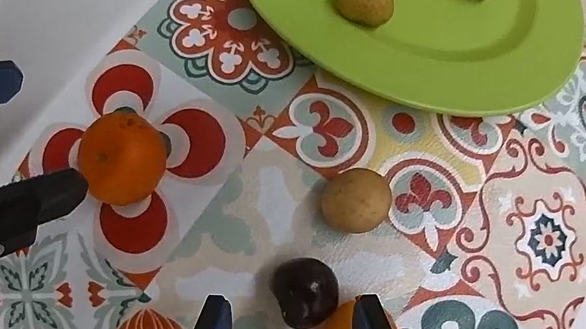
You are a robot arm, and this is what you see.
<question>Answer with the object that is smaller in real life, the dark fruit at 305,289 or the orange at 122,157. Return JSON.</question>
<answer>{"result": "dark fruit"}</answer>
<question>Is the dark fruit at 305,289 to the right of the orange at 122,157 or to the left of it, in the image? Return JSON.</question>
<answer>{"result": "right"}</answer>
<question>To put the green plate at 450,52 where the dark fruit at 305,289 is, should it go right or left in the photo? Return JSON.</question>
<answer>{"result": "left"}</answer>
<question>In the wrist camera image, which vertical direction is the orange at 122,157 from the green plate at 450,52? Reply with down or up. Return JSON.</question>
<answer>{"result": "down"}</answer>
